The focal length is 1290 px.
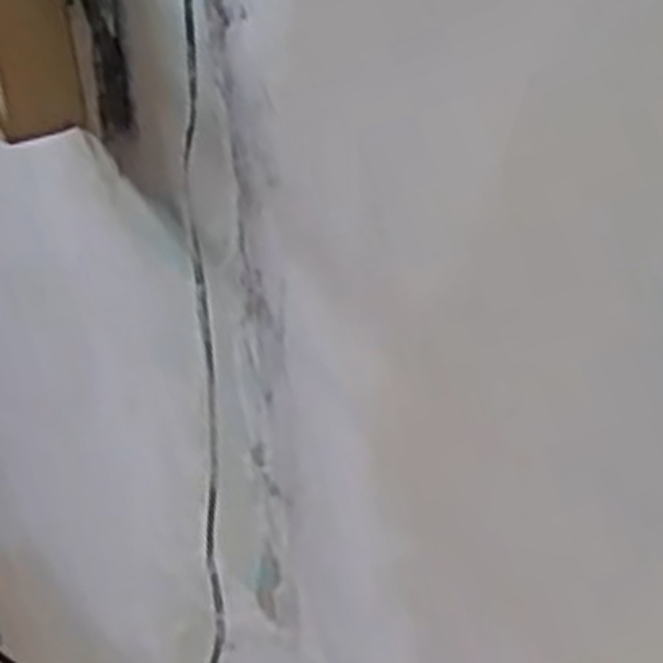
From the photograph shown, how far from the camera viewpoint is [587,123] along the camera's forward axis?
1.246 ft

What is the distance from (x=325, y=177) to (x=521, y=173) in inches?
4.68

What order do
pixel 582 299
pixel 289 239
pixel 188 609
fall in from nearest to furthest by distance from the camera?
pixel 582 299
pixel 289 239
pixel 188 609

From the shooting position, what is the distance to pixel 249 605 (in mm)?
717

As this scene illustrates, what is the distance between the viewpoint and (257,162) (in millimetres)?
545

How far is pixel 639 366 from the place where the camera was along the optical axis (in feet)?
1.345

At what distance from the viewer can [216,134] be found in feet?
1.843

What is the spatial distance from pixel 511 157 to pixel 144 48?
9.46 inches

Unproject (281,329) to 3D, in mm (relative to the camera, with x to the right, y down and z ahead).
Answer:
(-22, -1, 577)

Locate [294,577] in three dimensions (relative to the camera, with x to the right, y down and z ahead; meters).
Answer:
(-0.019, 0.128, 0.668)

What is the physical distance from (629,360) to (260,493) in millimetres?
290

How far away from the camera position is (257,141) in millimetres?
538

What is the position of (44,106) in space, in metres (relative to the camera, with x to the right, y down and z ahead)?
(-0.137, -0.107, 0.620)

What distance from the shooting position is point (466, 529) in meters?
0.513

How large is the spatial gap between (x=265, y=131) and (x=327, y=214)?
0.044 meters

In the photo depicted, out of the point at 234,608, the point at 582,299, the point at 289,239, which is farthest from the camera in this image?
the point at 234,608

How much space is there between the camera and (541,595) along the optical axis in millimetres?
492

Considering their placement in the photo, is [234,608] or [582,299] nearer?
[582,299]

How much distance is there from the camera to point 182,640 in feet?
2.804

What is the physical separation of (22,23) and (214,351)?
17.6 centimetres

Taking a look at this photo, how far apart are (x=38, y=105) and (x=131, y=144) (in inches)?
1.92
